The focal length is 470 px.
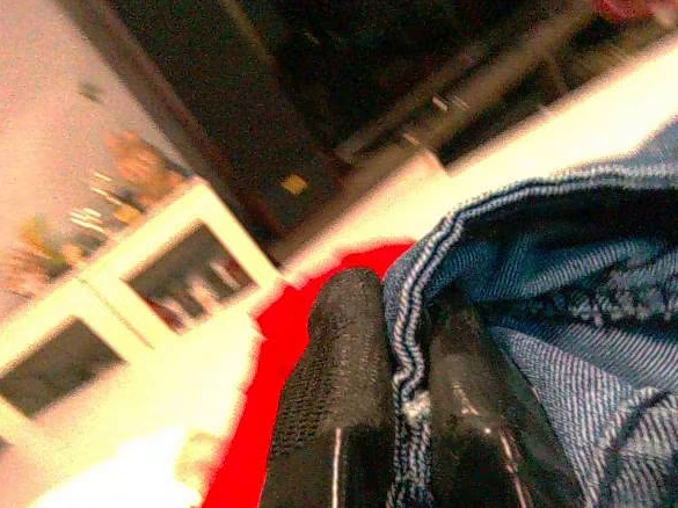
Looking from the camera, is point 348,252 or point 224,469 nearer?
point 224,469

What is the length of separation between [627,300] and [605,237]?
0.01 metres

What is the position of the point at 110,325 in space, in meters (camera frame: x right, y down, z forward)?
(-0.552, 0.174, 1.149)

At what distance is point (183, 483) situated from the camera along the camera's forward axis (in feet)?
1.34

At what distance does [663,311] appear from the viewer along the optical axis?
83 millimetres

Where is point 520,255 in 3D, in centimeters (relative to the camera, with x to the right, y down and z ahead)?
(3.4, 0.0, 8.6)

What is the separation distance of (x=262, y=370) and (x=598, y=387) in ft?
1.33

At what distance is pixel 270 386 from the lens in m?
0.42

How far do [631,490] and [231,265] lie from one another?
1263 mm

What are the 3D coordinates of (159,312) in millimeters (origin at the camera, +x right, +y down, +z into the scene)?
(-457, 151, 1209)

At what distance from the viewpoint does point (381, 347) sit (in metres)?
0.07

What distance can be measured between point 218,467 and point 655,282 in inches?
15.73

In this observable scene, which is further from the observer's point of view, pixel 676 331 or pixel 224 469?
pixel 224 469

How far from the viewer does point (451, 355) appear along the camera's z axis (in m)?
0.06

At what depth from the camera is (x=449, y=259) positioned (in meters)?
0.08

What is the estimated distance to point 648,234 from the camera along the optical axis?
0.269 ft

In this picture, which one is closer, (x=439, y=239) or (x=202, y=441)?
(x=439, y=239)

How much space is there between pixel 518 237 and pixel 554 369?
0.079ft

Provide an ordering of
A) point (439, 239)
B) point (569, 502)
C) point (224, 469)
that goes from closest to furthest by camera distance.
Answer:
point (569, 502) → point (439, 239) → point (224, 469)

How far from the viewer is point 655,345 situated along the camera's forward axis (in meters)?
0.08

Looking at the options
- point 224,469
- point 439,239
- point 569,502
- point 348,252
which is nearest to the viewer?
point 569,502

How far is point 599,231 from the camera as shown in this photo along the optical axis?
84 mm
